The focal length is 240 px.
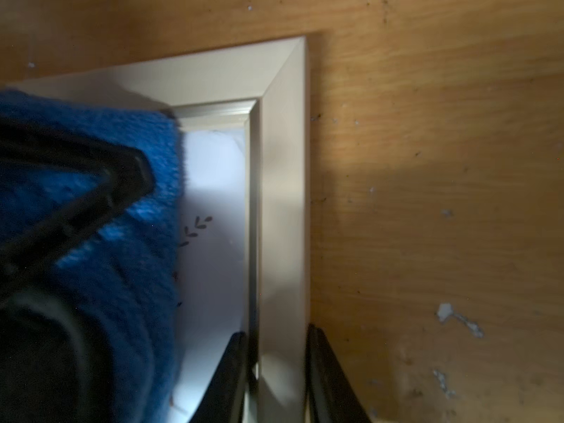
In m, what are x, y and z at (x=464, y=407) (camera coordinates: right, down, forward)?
(0.065, 0.065, 0.090)

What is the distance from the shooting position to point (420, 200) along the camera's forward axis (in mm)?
94

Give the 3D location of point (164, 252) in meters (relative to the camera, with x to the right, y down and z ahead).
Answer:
(-0.048, 0.016, 0.093)

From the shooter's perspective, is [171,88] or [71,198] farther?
[171,88]

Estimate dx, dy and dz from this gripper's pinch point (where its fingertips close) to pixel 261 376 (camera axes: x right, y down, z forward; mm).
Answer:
(-1, 4, -11)

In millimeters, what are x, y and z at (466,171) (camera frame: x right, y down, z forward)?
(67, -14, 92)

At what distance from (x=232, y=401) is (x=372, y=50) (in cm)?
12.6

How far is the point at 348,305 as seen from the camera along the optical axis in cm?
9.7

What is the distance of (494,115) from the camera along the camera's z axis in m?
0.091

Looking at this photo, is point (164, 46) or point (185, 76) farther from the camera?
point (164, 46)

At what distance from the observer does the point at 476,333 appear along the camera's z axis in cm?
9.0

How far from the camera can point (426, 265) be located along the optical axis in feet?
0.305

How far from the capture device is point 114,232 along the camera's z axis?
0.279ft

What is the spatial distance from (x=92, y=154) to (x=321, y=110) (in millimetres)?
85

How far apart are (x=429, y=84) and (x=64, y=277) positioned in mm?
148

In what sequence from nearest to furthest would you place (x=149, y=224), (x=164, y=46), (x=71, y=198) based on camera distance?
(x=71, y=198)
(x=149, y=224)
(x=164, y=46)

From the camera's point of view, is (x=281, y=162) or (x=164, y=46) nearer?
(x=281, y=162)

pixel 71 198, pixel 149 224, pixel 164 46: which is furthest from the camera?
pixel 164 46

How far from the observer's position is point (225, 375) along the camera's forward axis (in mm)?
74

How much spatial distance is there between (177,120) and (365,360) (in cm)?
11.7

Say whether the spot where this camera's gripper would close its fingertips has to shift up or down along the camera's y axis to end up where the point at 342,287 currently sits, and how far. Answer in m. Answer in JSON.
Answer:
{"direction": "up", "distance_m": 0.022}

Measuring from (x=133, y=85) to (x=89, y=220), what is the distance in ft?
0.188

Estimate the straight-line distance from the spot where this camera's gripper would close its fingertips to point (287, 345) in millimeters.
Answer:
17

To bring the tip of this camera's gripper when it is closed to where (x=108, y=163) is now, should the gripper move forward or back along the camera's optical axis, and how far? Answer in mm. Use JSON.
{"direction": "back", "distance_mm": 21}

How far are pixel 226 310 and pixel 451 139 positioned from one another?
10.5 cm

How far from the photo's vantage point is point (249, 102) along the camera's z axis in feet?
0.294

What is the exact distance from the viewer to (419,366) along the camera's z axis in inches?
3.65
